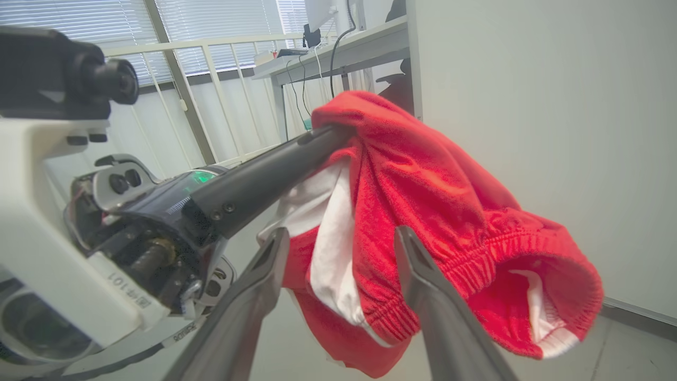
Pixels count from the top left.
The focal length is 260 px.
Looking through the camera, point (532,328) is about 139 mm away.
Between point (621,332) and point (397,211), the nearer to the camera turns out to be point (397,211).
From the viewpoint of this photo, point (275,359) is 719 mm away.
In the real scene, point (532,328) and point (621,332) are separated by 750 mm, point to point.
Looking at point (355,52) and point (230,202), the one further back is point (355,52).
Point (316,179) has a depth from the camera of 131 mm.
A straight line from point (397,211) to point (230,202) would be 74 mm long.
